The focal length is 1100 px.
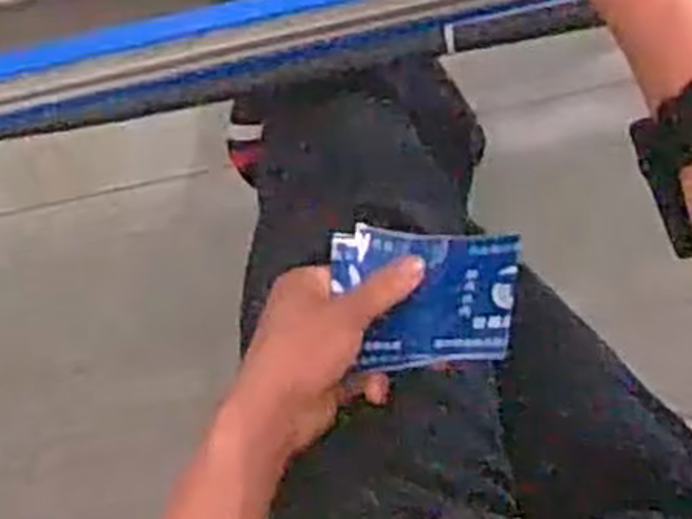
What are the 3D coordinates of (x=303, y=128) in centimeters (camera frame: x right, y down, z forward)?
(-2.6, -8.2, 70.2)

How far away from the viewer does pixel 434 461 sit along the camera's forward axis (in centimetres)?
63.8

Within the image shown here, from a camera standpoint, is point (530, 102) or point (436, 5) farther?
point (530, 102)

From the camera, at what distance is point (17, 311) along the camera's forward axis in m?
1.401

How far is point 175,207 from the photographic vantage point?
133.5 centimetres

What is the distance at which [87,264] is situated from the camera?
1383 millimetres

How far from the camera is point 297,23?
24.26 inches

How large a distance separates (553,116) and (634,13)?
905 millimetres

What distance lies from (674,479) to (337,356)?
0.218 m

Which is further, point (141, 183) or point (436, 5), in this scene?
point (141, 183)

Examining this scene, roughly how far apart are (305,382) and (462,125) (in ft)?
0.702

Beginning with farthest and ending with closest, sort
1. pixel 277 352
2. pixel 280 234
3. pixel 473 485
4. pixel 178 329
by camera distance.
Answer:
1. pixel 178 329
2. pixel 280 234
3. pixel 473 485
4. pixel 277 352

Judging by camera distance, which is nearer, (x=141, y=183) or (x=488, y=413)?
(x=488, y=413)

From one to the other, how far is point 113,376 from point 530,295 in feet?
2.554

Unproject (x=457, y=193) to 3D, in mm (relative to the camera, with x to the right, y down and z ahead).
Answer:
(72, -42, 701)

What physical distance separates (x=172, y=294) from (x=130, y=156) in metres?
0.173

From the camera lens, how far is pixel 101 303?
4.522ft

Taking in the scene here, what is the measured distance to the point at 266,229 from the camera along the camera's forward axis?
2.296 ft

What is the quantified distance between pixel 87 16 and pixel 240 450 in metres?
0.287

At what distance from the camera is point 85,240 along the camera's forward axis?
4.523 feet

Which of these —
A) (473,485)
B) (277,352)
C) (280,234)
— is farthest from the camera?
(280,234)

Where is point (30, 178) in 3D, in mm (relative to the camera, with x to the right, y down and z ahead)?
(-388, -99, 1395)

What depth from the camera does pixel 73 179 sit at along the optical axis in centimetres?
137.9
